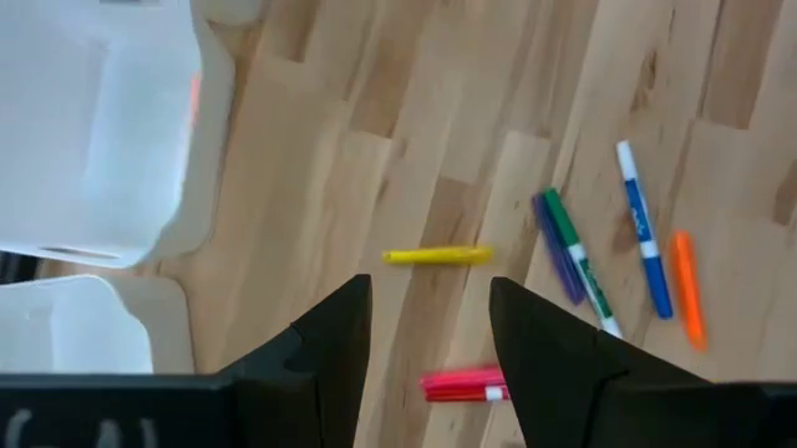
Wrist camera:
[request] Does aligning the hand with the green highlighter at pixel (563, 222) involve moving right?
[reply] Yes.
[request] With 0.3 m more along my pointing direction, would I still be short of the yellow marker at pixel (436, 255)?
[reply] No.
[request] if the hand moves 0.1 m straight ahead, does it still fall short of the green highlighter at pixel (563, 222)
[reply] Yes.
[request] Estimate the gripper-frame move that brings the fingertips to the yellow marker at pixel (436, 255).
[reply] Right by 0.017 m, down by 0.073 m, forward by 0.192 m.
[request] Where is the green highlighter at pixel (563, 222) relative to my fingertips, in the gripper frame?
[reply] Right by 0.113 m, down by 0.045 m, forward by 0.193 m.
